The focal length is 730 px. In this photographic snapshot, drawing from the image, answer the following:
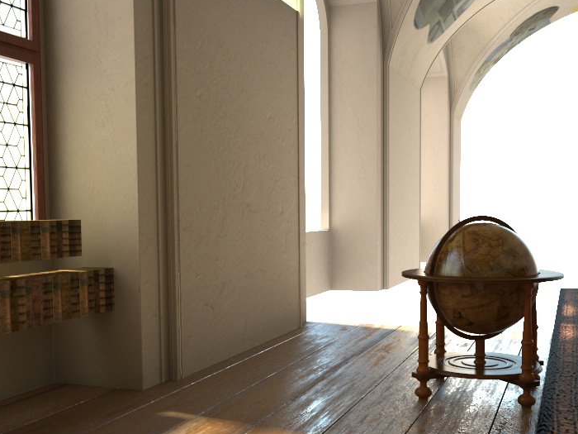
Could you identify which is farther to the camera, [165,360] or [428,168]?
[428,168]

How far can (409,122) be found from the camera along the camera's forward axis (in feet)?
51.0

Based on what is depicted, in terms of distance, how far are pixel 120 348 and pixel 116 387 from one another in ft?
1.11

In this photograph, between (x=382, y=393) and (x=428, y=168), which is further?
(x=428, y=168)

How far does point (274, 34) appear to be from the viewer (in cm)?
864

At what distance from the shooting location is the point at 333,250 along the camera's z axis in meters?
13.7

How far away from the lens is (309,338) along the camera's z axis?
8.52 meters

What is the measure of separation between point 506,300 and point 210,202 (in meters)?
2.99

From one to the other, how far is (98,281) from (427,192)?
1600 centimetres

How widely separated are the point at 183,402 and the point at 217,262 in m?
1.83

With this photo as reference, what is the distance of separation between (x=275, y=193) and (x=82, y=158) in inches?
112

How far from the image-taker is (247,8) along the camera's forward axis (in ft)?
26.0

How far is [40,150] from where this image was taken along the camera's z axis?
623cm

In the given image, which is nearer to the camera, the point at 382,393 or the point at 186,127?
the point at 382,393

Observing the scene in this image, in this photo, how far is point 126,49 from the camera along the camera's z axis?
6.11 m

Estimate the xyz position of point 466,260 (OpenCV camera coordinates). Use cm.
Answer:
(135, 33, 556)

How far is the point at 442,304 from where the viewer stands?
5.72m

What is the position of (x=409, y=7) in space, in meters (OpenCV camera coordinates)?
(2.17, -3.77, 13.40)

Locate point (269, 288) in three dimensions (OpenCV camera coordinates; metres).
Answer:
(-0.22, 0.82, 8.44)

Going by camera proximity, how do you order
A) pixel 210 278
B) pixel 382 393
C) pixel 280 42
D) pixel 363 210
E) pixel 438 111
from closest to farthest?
1. pixel 382 393
2. pixel 210 278
3. pixel 280 42
4. pixel 363 210
5. pixel 438 111

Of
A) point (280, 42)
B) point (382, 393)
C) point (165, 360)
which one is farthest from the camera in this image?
point (280, 42)

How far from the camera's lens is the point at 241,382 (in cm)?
634

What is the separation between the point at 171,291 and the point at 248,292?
1.58 metres
